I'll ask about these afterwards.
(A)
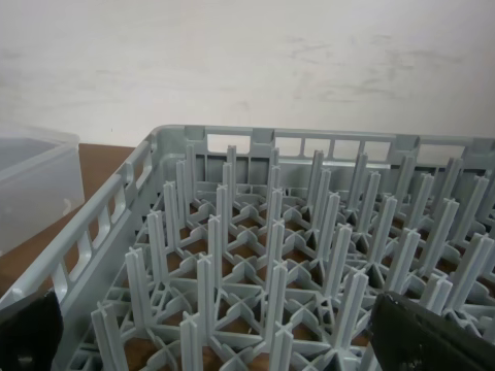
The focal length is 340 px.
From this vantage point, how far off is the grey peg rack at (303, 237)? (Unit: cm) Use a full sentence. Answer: From where the picture was taken, the grey peg rack at (303, 237) is about 39.3cm away.
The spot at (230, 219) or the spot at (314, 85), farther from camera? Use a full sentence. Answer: Of the spot at (230, 219) and the spot at (314, 85), the camera is farther from the spot at (314, 85).
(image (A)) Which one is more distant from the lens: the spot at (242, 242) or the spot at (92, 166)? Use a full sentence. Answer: Of the two, the spot at (242, 242) and the spot at (92, 166), the farther is the spot at (92, 166).
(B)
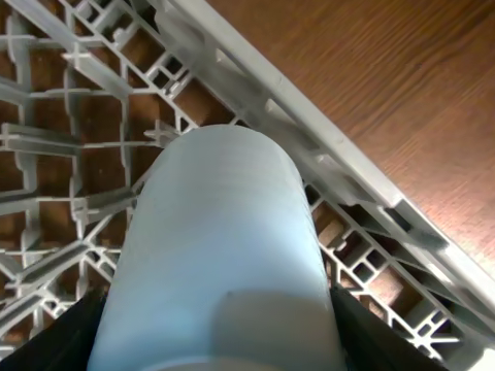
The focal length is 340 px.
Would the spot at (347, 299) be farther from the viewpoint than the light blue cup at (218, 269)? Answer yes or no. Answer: yes
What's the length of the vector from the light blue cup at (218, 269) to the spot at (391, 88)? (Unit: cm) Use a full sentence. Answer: The spot at (391, 88) lies at a distance from the light blue cup at (218, 269) of about 22.5cm.
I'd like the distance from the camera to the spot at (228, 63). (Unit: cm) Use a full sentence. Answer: The camera is separated from the spot at (228, 63) by 16.4cm.
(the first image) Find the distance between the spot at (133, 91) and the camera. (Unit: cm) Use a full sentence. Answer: Along the camera's viewing axis, the spot at (133, 91) is 60.2cm out.
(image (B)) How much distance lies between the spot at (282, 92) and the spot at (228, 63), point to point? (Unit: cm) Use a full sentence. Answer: A straight line from the spot at (282, 92) to the spot at (228, 63) would be 3.5cm long.
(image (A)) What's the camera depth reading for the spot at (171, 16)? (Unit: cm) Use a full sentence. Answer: The estimated depth of the spot at (171, 16) from the camera is 54.1cm.
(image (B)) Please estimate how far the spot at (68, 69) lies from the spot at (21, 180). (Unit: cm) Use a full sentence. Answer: Measured point to point, the spot at (68, 69) and the spot at (21, 180) are 8.7cm apart.
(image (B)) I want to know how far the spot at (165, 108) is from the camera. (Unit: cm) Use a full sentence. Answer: Measured from the camera, the spot at (165, 108) is 23.4cm away.
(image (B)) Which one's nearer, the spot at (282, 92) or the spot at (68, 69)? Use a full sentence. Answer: Measured from the camera, the closer of the spot at (282, 92) and the spot at (68, 69) is the spot at (282, 92).
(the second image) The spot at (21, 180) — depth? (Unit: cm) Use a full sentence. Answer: From where the picture was taken, the spot at (21, 180) is about 22.9cm away.
